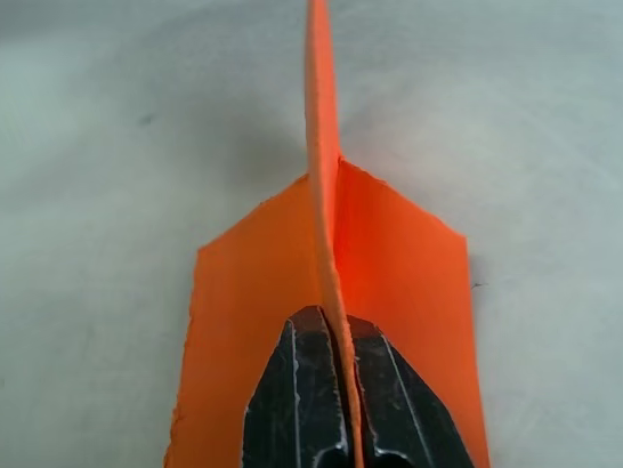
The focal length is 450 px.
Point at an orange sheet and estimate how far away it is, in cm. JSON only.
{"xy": [402, 280], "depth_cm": 11.0}
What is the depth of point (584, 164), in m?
0.125
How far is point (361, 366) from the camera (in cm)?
7.1
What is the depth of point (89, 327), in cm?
12.1
